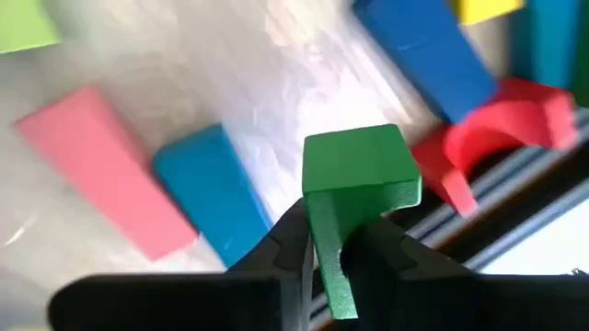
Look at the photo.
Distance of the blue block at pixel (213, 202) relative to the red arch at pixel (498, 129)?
~5.3 in
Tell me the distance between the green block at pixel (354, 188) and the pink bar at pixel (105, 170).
3.6 in or so.
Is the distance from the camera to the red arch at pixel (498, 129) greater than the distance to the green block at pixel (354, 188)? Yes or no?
Yes.
